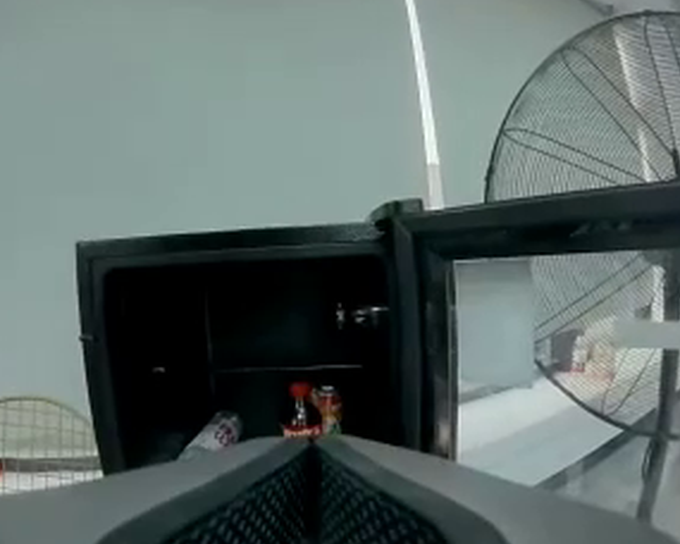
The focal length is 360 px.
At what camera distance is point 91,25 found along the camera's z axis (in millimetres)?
837

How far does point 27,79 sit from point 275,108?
0.791 m

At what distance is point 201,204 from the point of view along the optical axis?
38.71 inches

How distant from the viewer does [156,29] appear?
0.915m

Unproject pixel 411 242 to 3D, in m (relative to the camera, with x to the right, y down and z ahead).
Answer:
(0.066, -0.027, 0.326)

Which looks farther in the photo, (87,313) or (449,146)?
(449,146)

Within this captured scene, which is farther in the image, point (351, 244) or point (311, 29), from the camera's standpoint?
point (311, 29)

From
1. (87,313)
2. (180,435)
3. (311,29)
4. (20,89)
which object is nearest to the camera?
(87,313)

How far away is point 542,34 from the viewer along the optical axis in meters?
1.555

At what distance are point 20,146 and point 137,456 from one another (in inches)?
38.50

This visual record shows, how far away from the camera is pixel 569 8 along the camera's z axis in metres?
1.689

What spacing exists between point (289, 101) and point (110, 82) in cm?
56.0

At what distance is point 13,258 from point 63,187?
25.5 centimetres

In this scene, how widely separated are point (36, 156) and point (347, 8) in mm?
1165

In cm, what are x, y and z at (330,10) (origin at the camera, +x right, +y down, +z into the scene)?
(-2.3, -94.6, 112.6)

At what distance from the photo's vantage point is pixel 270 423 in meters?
0.649

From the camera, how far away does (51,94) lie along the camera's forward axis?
31.80 inches

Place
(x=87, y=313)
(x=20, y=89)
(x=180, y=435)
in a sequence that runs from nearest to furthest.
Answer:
(x=87, y=313), (x=180, y=435), (x=20, y=89)

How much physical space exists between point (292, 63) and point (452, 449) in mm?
1175

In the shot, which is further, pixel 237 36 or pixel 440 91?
pixel 440 91

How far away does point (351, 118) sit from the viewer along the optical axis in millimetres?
1149

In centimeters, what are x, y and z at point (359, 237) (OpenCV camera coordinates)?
(2.1, -3.8, 39.6)

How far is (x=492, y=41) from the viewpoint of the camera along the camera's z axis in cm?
140.7
